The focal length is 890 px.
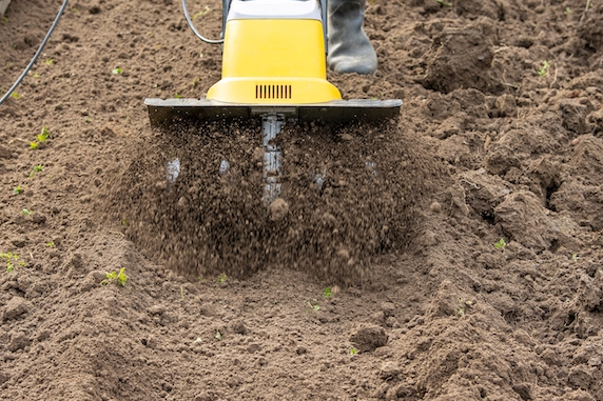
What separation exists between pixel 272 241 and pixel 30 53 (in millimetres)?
2275

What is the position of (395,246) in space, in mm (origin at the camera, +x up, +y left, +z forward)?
(-165, -335, 3186)

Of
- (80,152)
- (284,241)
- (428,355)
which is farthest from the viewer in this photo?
(80,152)

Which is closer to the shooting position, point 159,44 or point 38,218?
point 38,218

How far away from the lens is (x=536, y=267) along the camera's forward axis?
3.08 m

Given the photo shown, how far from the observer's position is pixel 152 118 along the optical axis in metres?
3.00

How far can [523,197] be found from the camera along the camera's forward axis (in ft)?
10.9

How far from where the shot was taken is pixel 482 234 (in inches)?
128

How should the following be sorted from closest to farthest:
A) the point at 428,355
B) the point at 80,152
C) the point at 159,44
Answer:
the point at 428,355 < the point at 80,152 < the point at 159,44

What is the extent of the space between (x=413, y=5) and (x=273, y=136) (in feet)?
7.46

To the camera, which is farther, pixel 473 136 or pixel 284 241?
pixel 473 136

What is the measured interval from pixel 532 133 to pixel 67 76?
228 cm

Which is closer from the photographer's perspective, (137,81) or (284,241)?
(284,241)

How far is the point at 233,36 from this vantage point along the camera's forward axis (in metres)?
2.95

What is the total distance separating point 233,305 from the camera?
2911 millimetres

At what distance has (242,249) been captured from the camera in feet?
10.1

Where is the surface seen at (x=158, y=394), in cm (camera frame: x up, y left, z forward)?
(-55, 41, 254)

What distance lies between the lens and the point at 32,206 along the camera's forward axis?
3.46 metres

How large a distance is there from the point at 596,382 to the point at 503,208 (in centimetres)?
84

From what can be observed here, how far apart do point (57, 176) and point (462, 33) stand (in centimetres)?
194

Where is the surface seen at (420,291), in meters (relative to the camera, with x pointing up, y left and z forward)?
(-0.30, -0.39, 2.95)

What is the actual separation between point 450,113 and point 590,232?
92 centimetres

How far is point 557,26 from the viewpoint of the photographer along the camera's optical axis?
15.7 feet
